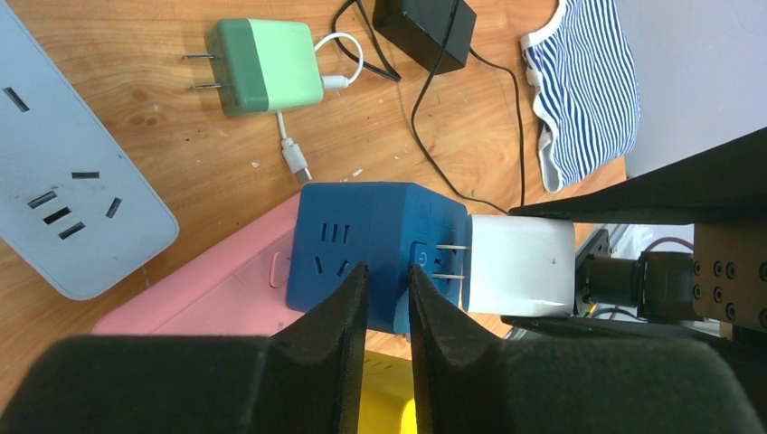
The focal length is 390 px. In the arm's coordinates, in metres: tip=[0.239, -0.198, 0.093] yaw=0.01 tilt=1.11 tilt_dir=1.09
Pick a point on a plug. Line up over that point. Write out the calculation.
Plug: at (262, 58)
Going straight down, the gripper lands at: (388, 269)
Gap right in the image ≈ -0.027 m
Gap up in the image ≈ 0.092 m
Image right, in the arm's axes = (cos(yaw), sin(yaw)) = (cos(0.01), sin(0.01)) = (1.000, 0.010)
Image up, in the arm's axes = (-sin(yaw), cos(yaw)) = (-0.010, 1.000)
Move = gap right × image right + gap up × image up = -0.027 × (1.000, 0.010) + 0.092 × (-0.010, 1.000) = (-0.028, 0.092) m
New position = tip + move = (0.239, -0.198) + (-0.028, 0.092) = (0.211, -0.106) m
Distance to move = √((-0.028)² + 0.092²) = 0.096 m
Lined up already (within 0.02 m)? 0.096 ≥ 0.02, so no
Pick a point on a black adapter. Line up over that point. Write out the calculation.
Black adapter: at (411, 22)
Going straight down, the gripper lands at: (388, 269)
Gap right in the image ≈ 0.071 m
Gap up in the image ≈ 0.148 m
Image right, in the arm's axes = (cos(yaw), sin(yaw)) = (cos(0.01), sin(0.01)) = (1.000, 0.010)
Image up, in the arm's axes = (-sin(yaw), cos(yaw)) = (-0.010, 1.000)
Move = gap right × image right + gap up × image up = 0.071 × (1.000, 0.010) + 0.148 × (-0.010, 1.000) = (0.070, 0.149) m
New position = tip + move = (0.239, -0.198) + (0.070, 0.149) = (0.309, -0.049) m
Distance to move = √(0.070² + 0.149²) = 0.165 m
Lined up already (within 0.02 m)? 0.165 ≥ 0.02, so no
